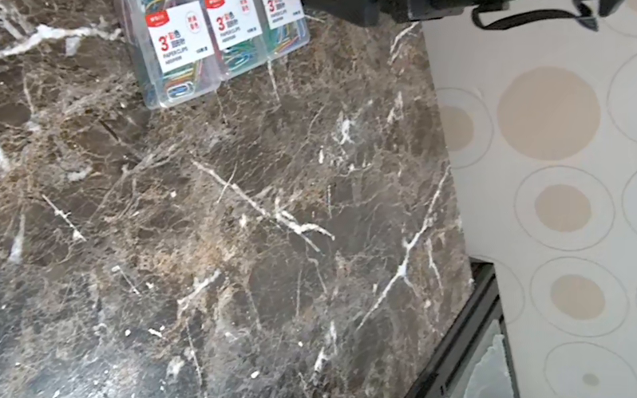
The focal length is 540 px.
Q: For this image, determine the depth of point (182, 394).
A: Approx. 336 millimetres
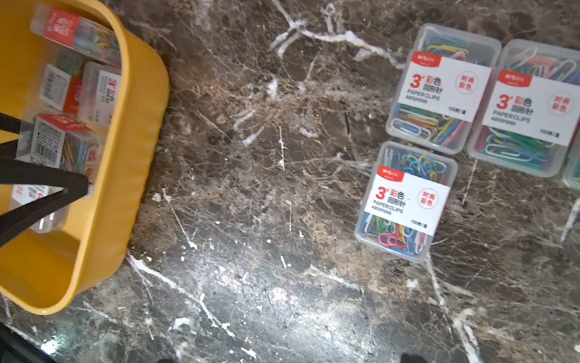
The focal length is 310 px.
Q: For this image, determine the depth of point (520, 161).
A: Approx. 198 millimetres
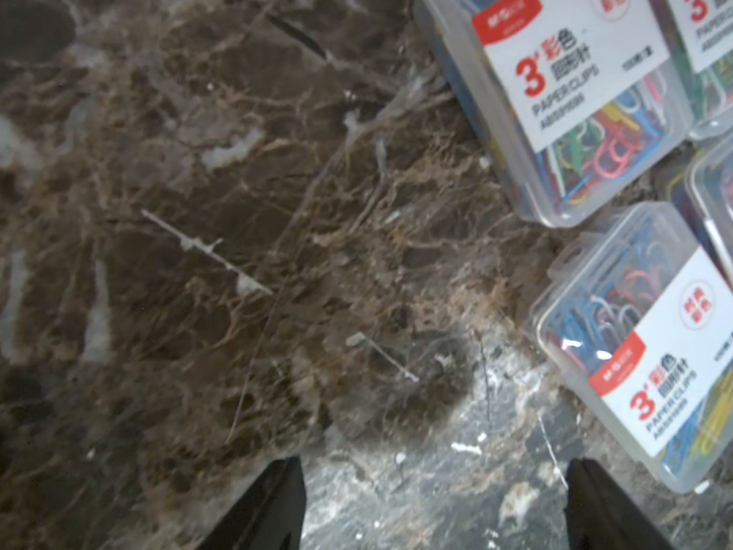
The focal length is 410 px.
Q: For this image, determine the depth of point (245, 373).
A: Approx. 116 millimetres
